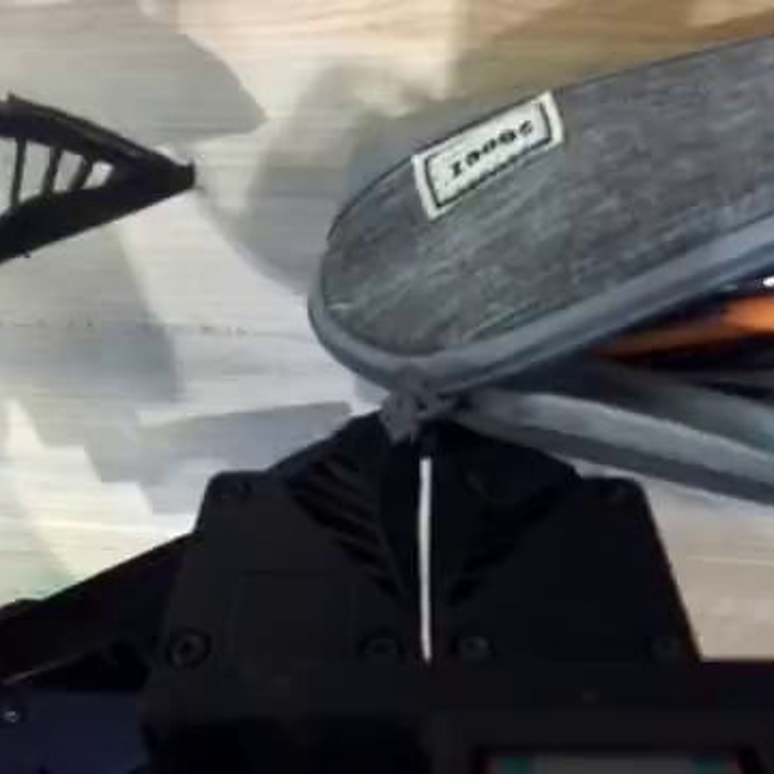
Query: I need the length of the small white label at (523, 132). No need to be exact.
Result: Approx. 0.04 metres.
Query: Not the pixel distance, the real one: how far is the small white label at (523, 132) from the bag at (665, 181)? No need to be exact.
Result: Approx. 0.05 metres.
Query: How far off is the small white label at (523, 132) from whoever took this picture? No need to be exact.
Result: Approx. 0.18 metres.
